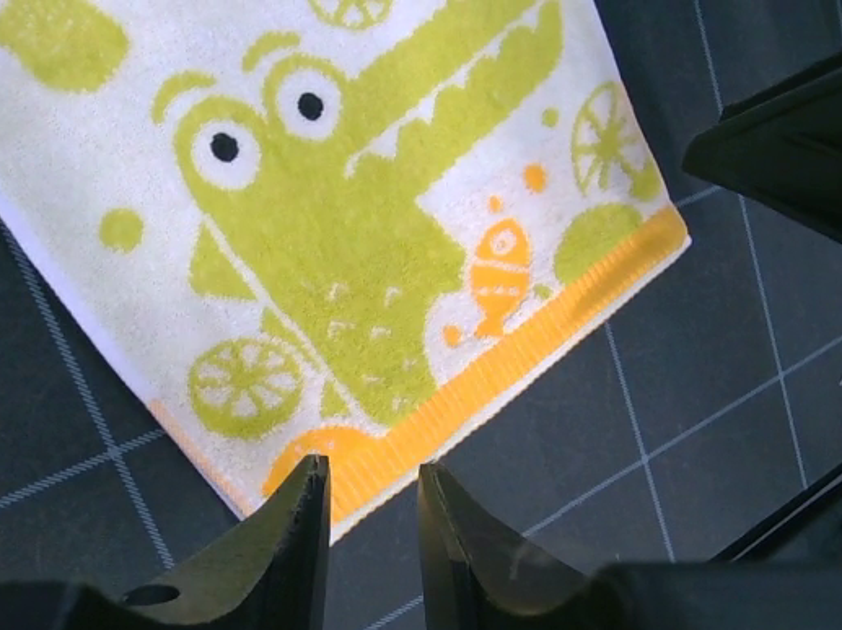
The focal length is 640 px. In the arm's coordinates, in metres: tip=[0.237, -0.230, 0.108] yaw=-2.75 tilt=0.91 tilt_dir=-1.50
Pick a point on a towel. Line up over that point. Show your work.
Towel: at (329, 220)
Going straight down, the gripper lands at: (280, 437)
Error right in the image ≈ 0.017 m
Error up in the image ≈ 0.078 m
Image right, in the arm's axes = (cos(yaw), sin(yaw)) = (cos(-2.75), sin(-2.75)) = (-0.924, -0.382)
Image up, in the arm's axes = (-sin(yaw), cos(yaw)) = (0.382, -0.924)
Move = error right × image right + error up × image up = 0.017 × (-0.924, -0.382) + 0.078 × (0.382, -0.924) = (0.014, -0.079) m
Target = tip + move = (0.237, -0.230) + (0.014, -0.079) = (0.251, -0.309) m
Distance to move = √(0.014² + (-0.079)²) = 0.080 m
Lined up before moving (within 0.02 m)? 0.080 ≥ 0.02, so no
